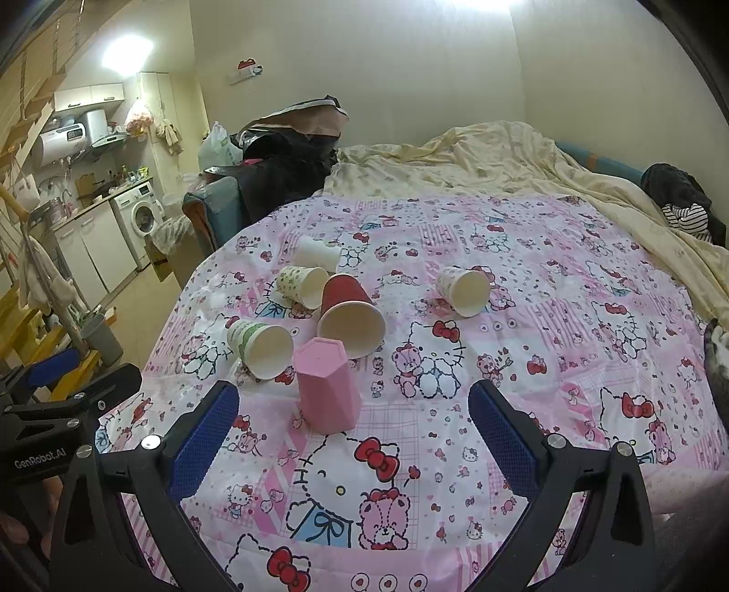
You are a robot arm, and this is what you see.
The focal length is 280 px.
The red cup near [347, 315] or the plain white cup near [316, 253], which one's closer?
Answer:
The red cup is the nearer one.
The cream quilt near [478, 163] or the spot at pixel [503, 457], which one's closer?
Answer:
The spot at pixel [503, 457] is the nearer one.
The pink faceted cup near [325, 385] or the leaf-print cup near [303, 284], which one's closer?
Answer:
The pink faceted cup is the nearer one.
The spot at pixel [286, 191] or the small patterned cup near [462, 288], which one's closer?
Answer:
The small patterned cup near [462, 288] is the nearer one.
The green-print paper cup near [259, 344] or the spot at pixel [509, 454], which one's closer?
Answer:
The spot at pixel [509, 454] is the nearer one.
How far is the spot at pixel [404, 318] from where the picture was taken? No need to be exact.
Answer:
That's 42 cm.
